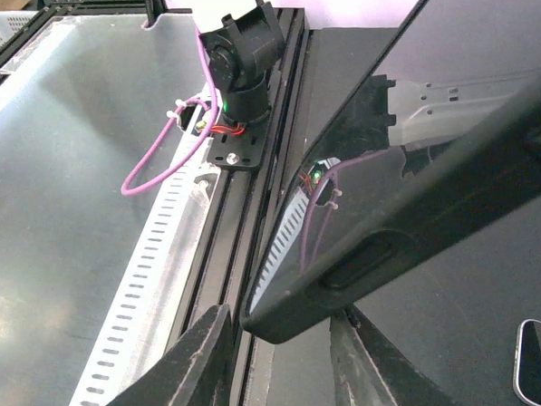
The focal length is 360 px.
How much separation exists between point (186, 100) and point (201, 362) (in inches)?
20.80

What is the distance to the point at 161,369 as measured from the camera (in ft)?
0.21

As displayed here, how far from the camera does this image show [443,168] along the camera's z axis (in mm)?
43

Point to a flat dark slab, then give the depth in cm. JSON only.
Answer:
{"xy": [539, 363], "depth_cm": 29.0}

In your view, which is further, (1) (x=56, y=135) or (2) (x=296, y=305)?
(1) (x=56, y=135)

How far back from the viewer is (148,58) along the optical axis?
627mm

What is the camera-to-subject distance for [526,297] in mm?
328

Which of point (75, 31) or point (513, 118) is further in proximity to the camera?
point (75, 31)

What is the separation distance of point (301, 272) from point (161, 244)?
1.157 ft

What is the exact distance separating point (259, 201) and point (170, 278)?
13.1cm

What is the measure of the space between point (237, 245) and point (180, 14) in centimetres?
55.0

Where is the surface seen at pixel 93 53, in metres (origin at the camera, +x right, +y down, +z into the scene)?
(-0.331, -0.281, 0.656)

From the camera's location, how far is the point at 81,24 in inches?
28.74

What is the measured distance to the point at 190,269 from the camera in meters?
0.38

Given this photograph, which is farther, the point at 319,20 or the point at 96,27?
the point at 96,27

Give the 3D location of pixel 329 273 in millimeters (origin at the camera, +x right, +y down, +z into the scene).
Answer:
(11, 13, 64)

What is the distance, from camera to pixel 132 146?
0.50m

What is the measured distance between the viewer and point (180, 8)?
0.72 metres
